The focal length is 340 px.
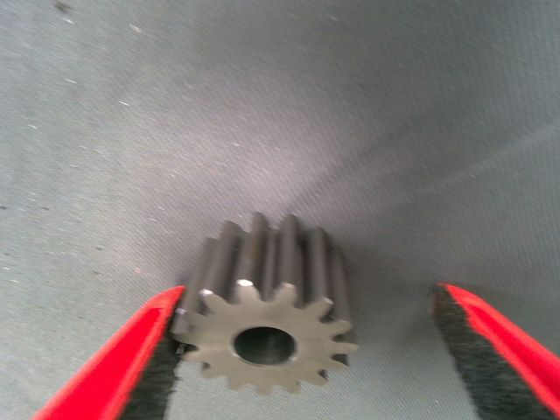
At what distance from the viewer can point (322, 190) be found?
0.261ft

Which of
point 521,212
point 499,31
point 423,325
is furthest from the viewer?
point 423,325

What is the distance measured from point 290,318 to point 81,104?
0.203 ft

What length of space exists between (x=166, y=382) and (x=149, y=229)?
3.7cm

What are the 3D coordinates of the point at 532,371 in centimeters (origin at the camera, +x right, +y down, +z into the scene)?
(4.7, 2.9, 6.3)

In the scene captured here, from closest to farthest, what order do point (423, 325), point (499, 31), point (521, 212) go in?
1. point (499, 31)
2. point (521, 212)
3. point (423, 325)

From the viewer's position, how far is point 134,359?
0.214 feet

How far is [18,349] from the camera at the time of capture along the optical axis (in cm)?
11.7

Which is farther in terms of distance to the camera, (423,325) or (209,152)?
(423,325)

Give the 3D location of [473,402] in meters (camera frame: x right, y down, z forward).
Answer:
(0.042, 0.041, 0.073)

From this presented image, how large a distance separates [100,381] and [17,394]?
0.366 ft

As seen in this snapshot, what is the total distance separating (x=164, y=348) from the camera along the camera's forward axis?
7.3 cm

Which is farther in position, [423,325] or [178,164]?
[423,325]

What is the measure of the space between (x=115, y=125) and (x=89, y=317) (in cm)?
6.7

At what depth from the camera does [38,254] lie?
0.09 meters

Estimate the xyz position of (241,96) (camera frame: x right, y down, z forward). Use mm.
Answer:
(-8, -24, 68)

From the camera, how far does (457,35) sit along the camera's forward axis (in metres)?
0.06

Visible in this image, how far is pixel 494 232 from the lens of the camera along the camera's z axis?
86 mm

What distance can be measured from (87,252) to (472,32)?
0.338 feet

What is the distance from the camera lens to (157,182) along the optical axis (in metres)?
0.08

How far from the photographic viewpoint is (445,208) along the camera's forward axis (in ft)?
0.27

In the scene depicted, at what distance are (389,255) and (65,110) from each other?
0.08 m
